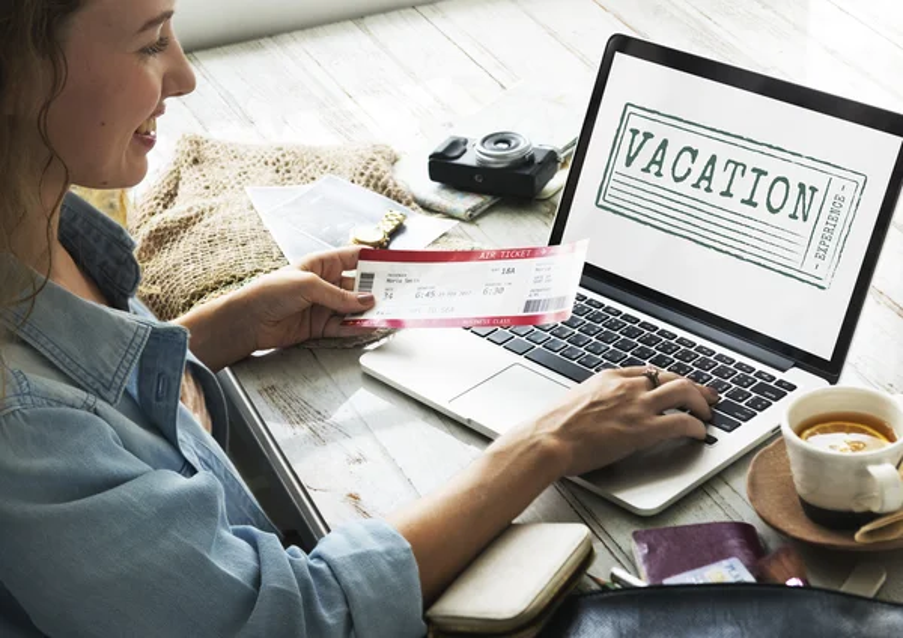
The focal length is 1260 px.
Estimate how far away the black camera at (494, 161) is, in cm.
155.9
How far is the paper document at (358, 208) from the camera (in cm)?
152.1
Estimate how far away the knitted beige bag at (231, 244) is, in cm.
154.9
